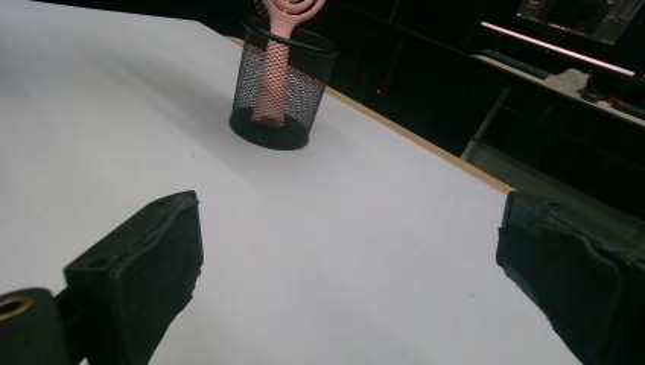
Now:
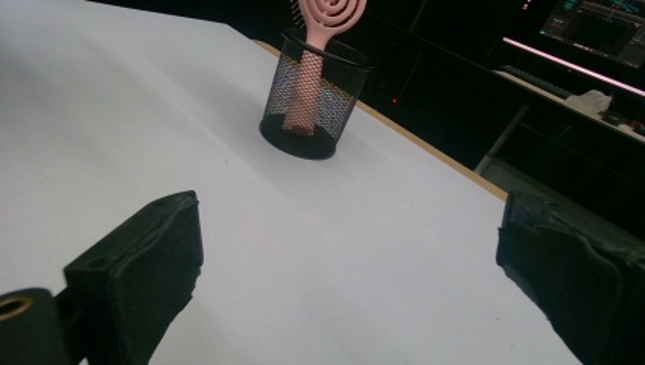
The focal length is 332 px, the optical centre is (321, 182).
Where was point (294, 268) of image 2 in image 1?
[261, 258]
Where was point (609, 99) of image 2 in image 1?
[586, 77]
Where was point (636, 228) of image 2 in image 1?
[620, 203]
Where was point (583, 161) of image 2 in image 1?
[566, 140]
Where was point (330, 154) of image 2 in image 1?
[304, 144]
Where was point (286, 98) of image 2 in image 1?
[253, 88]
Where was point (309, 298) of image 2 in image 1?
[276, 287]
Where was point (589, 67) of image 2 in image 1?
[566, 47]
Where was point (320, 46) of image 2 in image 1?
[285, 35]
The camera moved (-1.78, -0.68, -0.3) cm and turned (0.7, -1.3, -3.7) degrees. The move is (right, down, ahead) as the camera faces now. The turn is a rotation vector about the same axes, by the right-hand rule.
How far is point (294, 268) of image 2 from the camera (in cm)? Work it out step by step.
In image 1: (261, 258)
Lens distortion: small
Without the rotation = (261, 258) rotated by (-0.7, 1.3, 3.7) degrees = (264, 258)
Disparity in x = 264 - 294 = -30 px
Pixels from centre = 264 - 321 = -57 px
Depth = (focal length · move right - pixels from centre · move ahead) / disparity = (332 · (-1.78) - (-57) · (-0.3)) / (-30) = (-590.96 - 17.1) / (-30) = -608.06 / (-30) = 20.3 cm
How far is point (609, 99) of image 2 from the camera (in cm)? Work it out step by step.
In image 1: (586, 77)
Lens distortion: small
Without the rotation = (586, 77) rotated by (-0.7, 1.3, 3.7) degrees = (604, 97)
Disparity in x = 604 - 609 = -5 px, too small to triangulate
Depth by eye ≈ 104.6 cm
